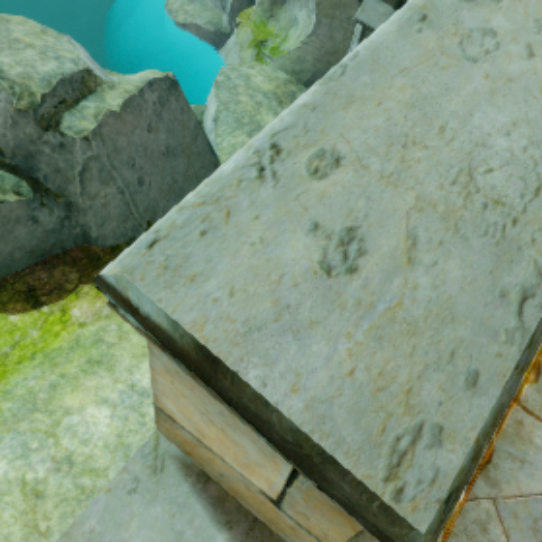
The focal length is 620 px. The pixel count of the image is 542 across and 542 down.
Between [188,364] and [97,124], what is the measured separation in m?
15.1

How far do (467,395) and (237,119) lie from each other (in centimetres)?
2024

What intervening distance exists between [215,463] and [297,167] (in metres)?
0.86

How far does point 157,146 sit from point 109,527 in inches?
631

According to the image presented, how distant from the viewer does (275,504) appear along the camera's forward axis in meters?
1.54

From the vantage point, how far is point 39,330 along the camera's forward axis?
1432 cm

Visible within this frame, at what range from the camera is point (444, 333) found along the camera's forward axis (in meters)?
1.11

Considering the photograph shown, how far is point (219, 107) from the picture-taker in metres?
20.8

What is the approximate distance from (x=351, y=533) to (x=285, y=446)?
470 millimetres

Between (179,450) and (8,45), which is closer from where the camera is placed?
(179,450)

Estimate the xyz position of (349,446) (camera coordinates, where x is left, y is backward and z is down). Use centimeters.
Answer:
(-12, -97, 27)

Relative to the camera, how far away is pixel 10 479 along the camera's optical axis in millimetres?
11106

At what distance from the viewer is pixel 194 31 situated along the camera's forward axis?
2824 centimetres

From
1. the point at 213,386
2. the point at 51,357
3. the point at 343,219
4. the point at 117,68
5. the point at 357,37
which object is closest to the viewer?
the point at 213,386

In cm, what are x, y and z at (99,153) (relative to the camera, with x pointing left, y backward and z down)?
(418, -1510, -288)

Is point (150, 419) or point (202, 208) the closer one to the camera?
point (202, 208)

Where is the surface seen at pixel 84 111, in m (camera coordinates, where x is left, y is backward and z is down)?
(4.56, -15.10, -3.92)

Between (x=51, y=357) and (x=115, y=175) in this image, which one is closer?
(x=51, y=357)

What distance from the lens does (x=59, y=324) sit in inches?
571

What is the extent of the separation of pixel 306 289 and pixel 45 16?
5028cm

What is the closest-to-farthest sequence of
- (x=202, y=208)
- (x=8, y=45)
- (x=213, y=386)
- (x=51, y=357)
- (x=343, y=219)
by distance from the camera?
(x=213, y=386), (x=202, y=208), (x=343, y=219), (x=51, y=357), (x=8, y=45)

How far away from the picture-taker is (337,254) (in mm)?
1120

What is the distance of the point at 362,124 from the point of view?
4.18ft
